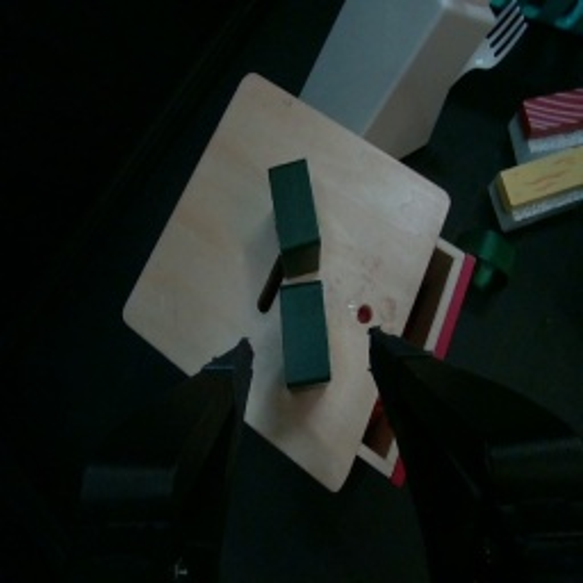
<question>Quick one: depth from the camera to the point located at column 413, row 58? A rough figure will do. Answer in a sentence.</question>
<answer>Along the camera's viewing axis, the point located at column 413, row 58 is 9 inches out.</answer>
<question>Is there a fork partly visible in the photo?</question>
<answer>Yes, near the top right.</answer>
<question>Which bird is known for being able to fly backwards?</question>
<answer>The hummingbird</answer>
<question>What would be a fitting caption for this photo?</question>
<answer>A robot gripper hovers over two green blocks resting on a pale wooden board.</answer>
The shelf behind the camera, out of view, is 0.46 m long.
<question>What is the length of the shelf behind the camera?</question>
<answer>0.46 m</answer>
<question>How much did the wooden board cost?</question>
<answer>Can't tell from the photo.</answer>
